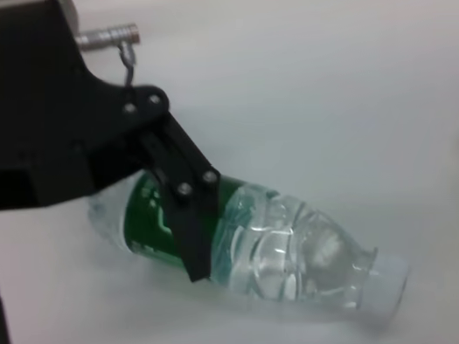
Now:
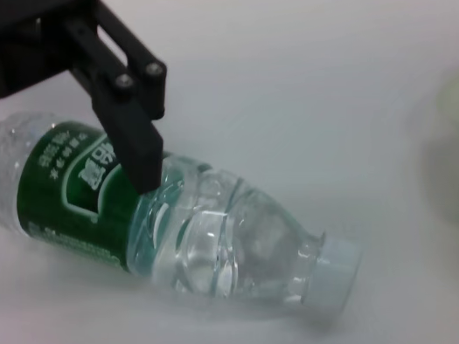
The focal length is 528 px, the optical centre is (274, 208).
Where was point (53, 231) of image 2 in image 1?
[152, 248]
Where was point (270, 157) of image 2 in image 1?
[329, 178]
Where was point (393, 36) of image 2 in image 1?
[445, 59]
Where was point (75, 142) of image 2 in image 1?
hidden
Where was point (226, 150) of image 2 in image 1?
[290, 173]
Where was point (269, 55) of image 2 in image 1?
[327, 84]
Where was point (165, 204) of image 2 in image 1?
[240, 226]
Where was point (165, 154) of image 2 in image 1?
[239, 183]
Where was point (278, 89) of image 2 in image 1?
[336, 115]
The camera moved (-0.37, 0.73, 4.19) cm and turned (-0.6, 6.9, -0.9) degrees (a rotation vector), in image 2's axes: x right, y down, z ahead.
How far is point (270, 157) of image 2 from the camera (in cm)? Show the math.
Match in image 1: (329, 178)
Lens distortion: small
With the camera's turn undone = (329, 178) rotated by (0.6, -6.9, 0.9) degrees = (266, 173)
Disparity in y = 173 - 157 = 16 px
Pixels from centre = 173 - 208 = -35 px
Depth = (focal length * move down - pixels from centre * move ahead) / disparity = (528 * 0.73 - (-35) * 4.19) / 16 = (385.44 - (-146.65)) / 16 = 532.09 / 16 = 33.3 cm
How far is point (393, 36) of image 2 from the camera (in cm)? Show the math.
Match in image 1: (445, 59)
Lens distortion: small
With the camera's turn undone = (445, 59) rotated by (0.6, -6.9, 0.9) degrees = (380, 60)
Disparity in y = 60 - 36 = 24 px
Pixels from centre = 60 - 208 = -148 px
Depth = (focal length * move down - pixels from centre * move ahead) / disparity = (528 * 0.73 - (-148) * 4.19) / 24 = (385.44 - (-620.12)) / 24 = 1005.56 / 24 = 41.9 cm
